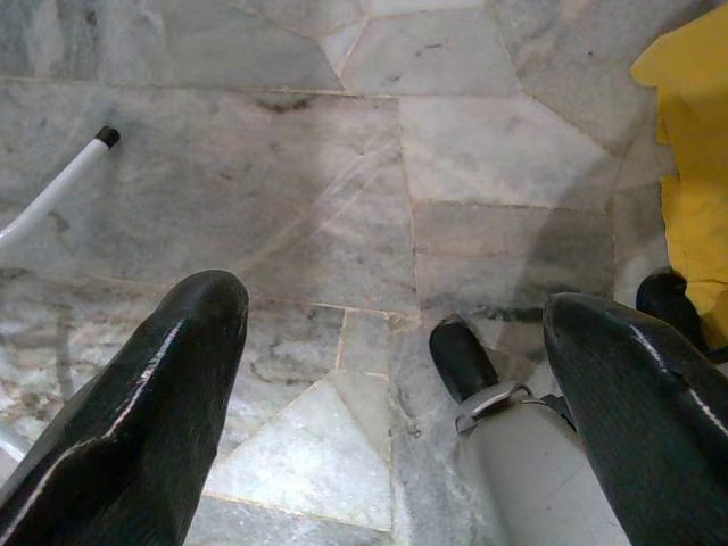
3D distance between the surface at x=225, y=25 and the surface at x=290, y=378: 55.1 cm.
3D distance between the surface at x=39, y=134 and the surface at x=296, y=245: 47.3 cm.
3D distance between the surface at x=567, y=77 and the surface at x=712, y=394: 69.3 cm.
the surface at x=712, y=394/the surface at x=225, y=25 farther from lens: The surface at x=225, y=25.
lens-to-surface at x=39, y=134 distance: 74.4 cm.
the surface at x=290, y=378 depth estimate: 67.6 cm.
